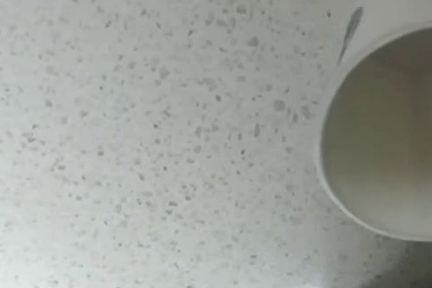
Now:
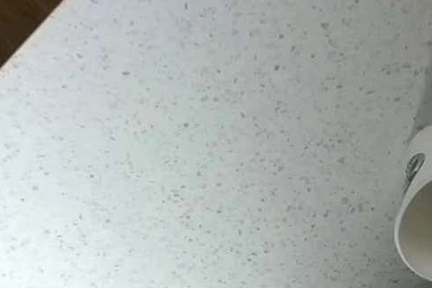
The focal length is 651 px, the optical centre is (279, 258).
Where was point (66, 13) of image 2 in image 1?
out of view
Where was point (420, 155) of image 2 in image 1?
[358, 11]
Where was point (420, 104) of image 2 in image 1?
out of view
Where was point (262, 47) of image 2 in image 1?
out of view
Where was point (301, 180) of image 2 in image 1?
[202, 84]
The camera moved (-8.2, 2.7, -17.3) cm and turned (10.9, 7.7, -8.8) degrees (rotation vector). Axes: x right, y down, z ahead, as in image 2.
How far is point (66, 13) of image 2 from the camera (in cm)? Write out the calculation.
In image 1: out of view, so can't triangulate
Estimated depth ≈ 41.6 cm
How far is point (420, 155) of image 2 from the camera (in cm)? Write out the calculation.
In image 1: (358, 11)
Lens distortion: small
Without the rotation = (358, 11) rotated by (-10.9, -7.7, 8.8) degrees = (294, 153)
Shift in x = 294 - 420 = -126 px
Pixels from centre = 294 - 279 = 15 px
Depth = (focal length * move right - pixels from centre * move ahead) / shift = (651 * (-8.2) - 15 * (-17.3)) / (-126) = (-5338.2 - (-259.5)) / (-126) = -5078.7 / (-126) = 40.3 cm
